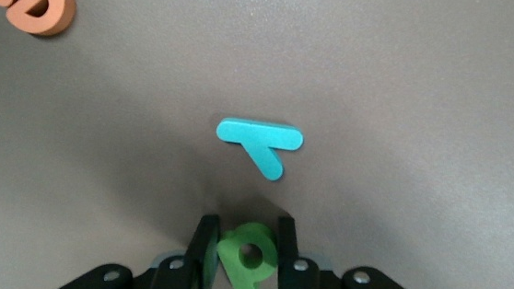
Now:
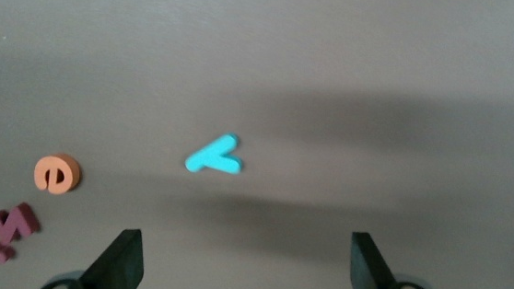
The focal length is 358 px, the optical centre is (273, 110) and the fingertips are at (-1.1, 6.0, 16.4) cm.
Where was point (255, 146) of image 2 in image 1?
[313, 166]
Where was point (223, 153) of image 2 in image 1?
[275, 147]
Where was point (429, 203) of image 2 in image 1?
out of view
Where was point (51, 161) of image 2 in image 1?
out of view
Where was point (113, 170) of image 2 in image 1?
[117, 56]
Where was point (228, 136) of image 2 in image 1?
[295, 132]
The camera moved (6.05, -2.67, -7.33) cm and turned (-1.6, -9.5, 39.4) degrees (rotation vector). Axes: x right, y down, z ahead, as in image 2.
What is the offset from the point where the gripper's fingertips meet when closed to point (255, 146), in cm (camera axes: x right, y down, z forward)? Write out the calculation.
Same point in image 1: (313, 166)
Lens distortion: small
Without the rotation = (313, 166) rotated by (1.6, 9.5, -39.4) degrees = (395, 99)
Disparity in x = 395 - 255 = 140 px
Pixels from centre = 395 - 273 = 122 px
Depth = (focal length × move right - pixels from centre × move ahead) / disparity = (358 × 6.05 - 122 × (-7.33)) / 140 = (2165.9 - (-894.26)) / 140 = 3060.16 / 140 = 21.9 cm
Right of the camera = (x - centre x) × depth / focal length = (255 - 273) × 21.9 / 358 = -1.1 cm
Down from the camera = (y - centre y) × depth / focal length = (146 - 110) × 21.9 / 358 = 2.2 cm
From the fingertips = (right, down, depth) - fingertips = (-1.1, 2.2, 21.9) - (-1.1, 6.0, 16.4) = (0.0, -3.8, 5.5) cm
Would the fingertips close on that exact spot? no
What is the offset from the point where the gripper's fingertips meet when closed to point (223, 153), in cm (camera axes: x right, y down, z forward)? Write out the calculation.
Same point in image 1: (275, 147)
Lens distortion: small
Without the rotation = (275, 147) rotated by (1.6, 9.5, -39.4) degrees = (351, 109)
Disparity in x = 351 - 223 = 128 px
Pixels from centre = 351 - 273 = 78 px
Depth = (focal length × move right - pixels from centre × move ahead) / disparity = (358 × 6.05 - 78 × (-7.33)) / 128 = (2165.9 - (-571.74)) / 128 = 2737.64 / 128 = 21.4 cm
Right of the camera = (x - centre x) × depth / focal length = (223 - 273) × 21.4 / 358 = -3.0 cm
Down from the camera = (y - centre y) × depth / focal length = (153 - 110) × 21.4 / 358 = 2.6 cm
From the fingertips = (right, down, depth) - fingertips = (-3.0, 2.6, 21.4) - (-1.1, 6.0, 16.4) = (-1.9, -3.4, 5.0) cm
Would the fingertips close on that exact spot? no
